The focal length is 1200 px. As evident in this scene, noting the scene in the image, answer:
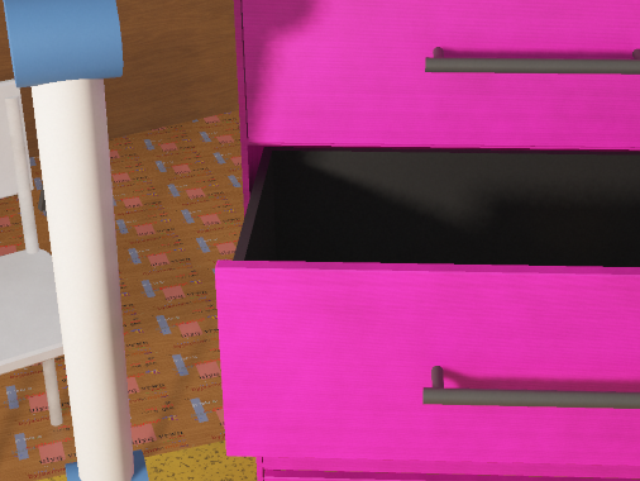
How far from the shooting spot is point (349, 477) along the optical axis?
1.094m

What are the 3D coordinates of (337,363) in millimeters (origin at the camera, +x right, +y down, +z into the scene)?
(12, 83, 810)

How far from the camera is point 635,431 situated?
820 mm

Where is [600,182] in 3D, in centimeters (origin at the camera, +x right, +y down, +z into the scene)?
(23.9, -4.9, 102.1)

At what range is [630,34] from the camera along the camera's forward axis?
2.906 feet

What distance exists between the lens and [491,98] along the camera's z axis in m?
0.916

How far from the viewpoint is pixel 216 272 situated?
0.784 meters

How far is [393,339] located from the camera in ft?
2.621

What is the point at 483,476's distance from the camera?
109.2 cm

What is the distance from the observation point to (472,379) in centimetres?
80.9

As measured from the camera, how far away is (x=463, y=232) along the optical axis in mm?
1051

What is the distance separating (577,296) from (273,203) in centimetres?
34.9

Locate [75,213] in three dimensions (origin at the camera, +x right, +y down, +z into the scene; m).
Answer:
(-0.166, -0.018, 0.818)
